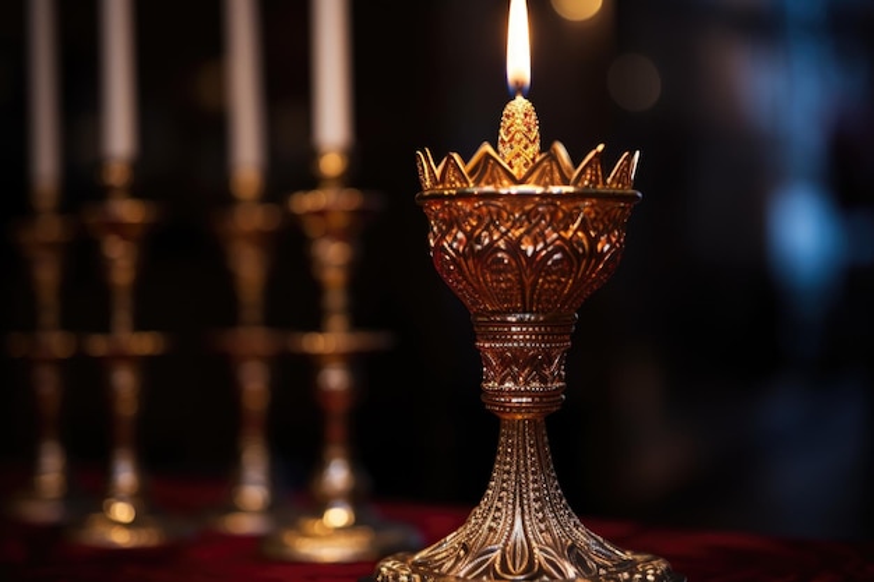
(1) Please tell me the depth of the golden candle holder located at [521, 344] as seen from the camera. Report lengths in cm.
Solution: Its depth is about 91.5 centimetres.
(2) How far does the blurred gold candlestick located at [337, 384] lie from the point of view of this shot in cm?
Solution: About 118.7 centimetres from the camera.
(3) How far do you reckon the blurred gold candlestick located at [337, 384] is from the golden candle holder located at [521, 344] in cm?
Solution: My estimate is 28.8 centimetres.
